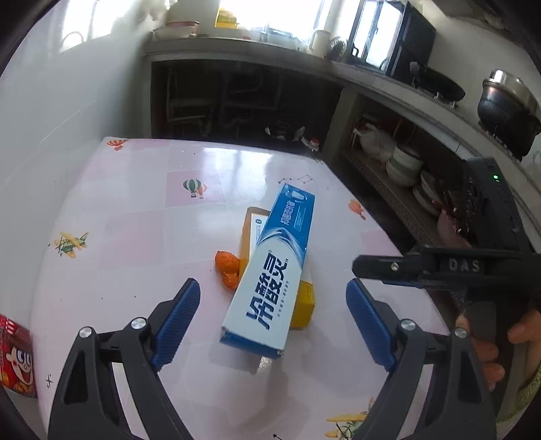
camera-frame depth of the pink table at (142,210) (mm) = 260
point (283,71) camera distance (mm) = 937
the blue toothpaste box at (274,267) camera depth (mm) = 156
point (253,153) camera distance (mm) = 433
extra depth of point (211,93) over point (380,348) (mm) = 999
